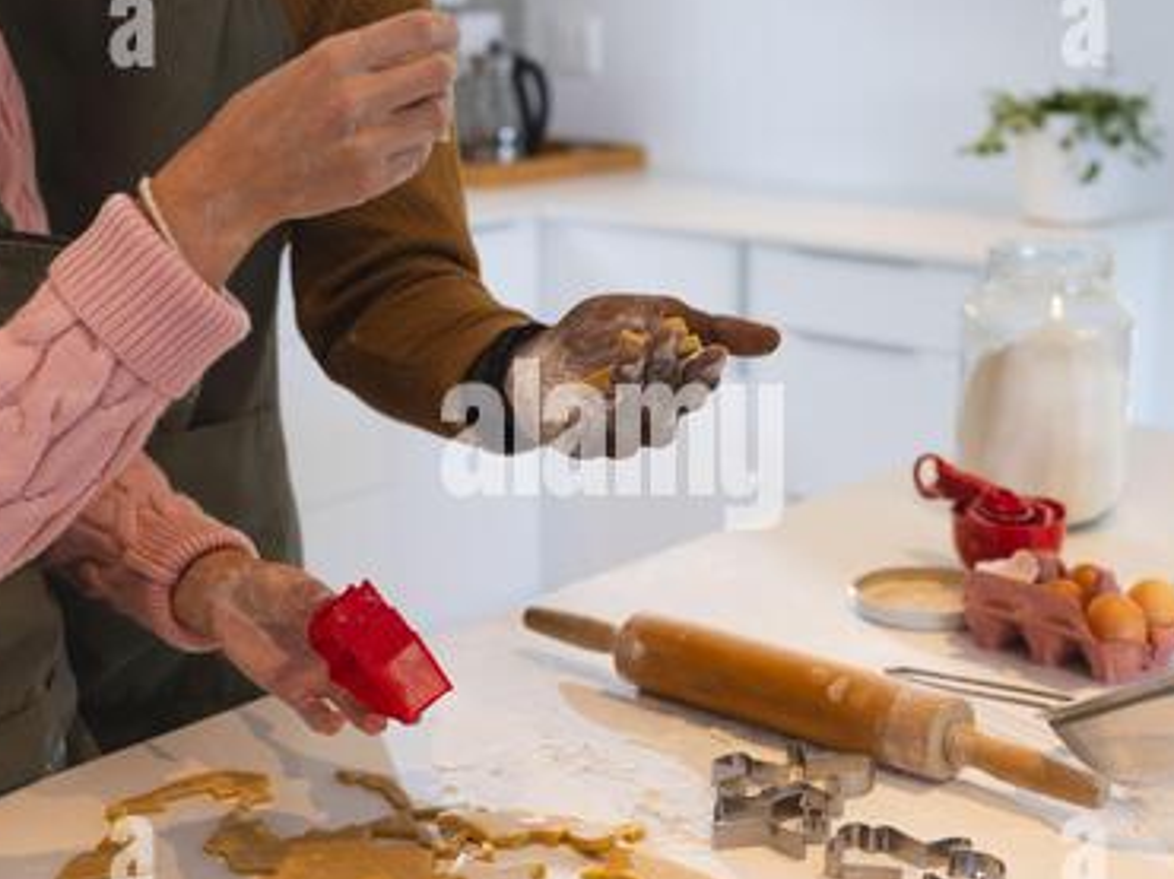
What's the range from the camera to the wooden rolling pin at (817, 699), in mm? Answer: 1928 millimetres
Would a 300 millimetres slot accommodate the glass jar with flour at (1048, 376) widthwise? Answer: yes
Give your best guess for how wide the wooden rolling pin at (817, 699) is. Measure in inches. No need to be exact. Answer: 2 inches
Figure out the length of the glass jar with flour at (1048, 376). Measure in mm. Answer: 230 millimetres
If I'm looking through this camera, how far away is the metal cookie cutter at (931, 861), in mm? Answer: 1785 millimetres
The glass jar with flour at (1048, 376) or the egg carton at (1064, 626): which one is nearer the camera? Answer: the egg carton
